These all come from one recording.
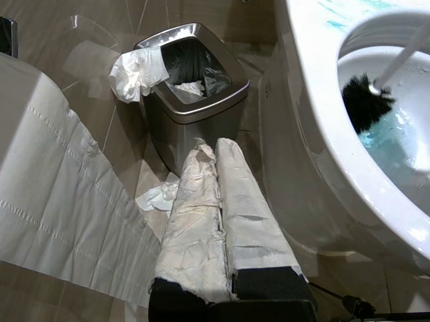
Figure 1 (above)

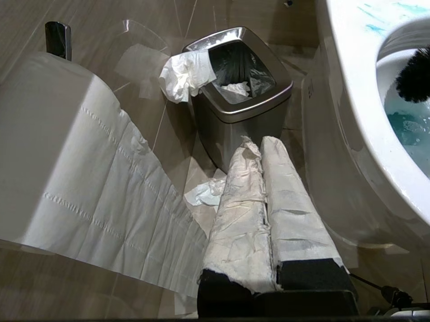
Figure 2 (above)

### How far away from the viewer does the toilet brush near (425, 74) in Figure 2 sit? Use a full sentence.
From where the picture was taken, the toilet brush near (425, 74) in Figure 2 is about 476 millimeters away.

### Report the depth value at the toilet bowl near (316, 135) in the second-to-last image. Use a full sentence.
Looking through the camera, the toilet bowl near (316, 135) in the second-to-last image is about 423 millimeters away.

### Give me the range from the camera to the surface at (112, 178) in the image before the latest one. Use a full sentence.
The estimated depth of the surface at (112, 178) in the image before the latest one from the camera is 277 millimeters.

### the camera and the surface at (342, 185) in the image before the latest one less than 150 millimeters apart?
No

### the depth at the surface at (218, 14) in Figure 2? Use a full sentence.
The distance between the lens and the surface at (218, 14) in Figure 2 is 959 millimeters.

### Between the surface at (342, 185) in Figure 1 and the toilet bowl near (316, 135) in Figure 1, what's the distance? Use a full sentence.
The actual distance between the surface at (342, 185) in Figure 1 and the toilet bowl near (316, 135) in Figure 1 is close to 76 millimeters.

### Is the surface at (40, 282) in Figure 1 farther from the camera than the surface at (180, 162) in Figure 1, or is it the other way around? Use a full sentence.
From the camera's viewpoint, the farther of the surface at (40, 282) in Figure 1 and the surface at (180, 162) in Figure 1 is the surface at (180, 162) in Figure 1.

